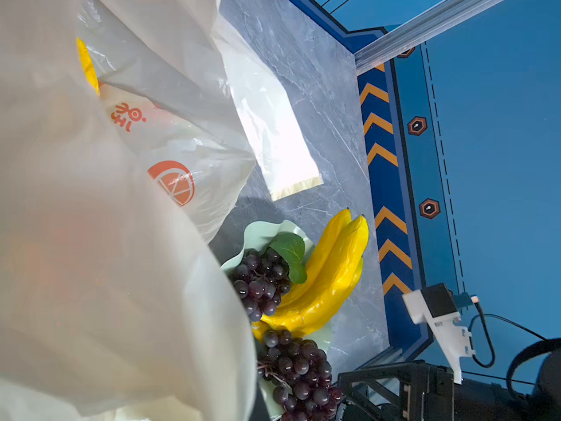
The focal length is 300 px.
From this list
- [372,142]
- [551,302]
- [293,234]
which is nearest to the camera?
[293,234]

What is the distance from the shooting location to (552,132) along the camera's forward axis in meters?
0.653

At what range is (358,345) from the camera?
2.087 ft

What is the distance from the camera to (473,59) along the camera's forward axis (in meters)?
0.737

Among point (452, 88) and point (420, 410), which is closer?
point (420, 410)

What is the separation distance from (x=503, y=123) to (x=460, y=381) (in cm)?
57.4

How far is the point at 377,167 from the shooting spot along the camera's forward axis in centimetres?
86.4

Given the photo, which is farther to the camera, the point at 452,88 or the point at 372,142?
the point at 372,142

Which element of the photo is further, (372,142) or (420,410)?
(372,142)

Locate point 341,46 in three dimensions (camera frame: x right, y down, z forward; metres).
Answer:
(0.145, -0.382, 0.787)

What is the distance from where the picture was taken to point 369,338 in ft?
2.224

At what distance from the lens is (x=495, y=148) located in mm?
706

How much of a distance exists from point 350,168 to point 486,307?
399 mm

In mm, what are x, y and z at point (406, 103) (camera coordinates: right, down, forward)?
(315, -255, 826)

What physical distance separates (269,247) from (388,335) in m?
0.563

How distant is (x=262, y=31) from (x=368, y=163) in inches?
18.46

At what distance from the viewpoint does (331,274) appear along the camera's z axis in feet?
1.319

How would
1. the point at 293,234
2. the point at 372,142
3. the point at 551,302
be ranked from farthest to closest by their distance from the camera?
the point at 372,142
the point at 551,302
the point at 293,234

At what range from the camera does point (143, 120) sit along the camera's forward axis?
270 mm

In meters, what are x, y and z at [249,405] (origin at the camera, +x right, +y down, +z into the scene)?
(-0.008, 0.046, 0.073)

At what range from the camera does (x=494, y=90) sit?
0.712m

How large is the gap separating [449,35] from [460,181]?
324 millimetres

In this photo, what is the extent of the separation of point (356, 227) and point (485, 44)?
1.957 feet
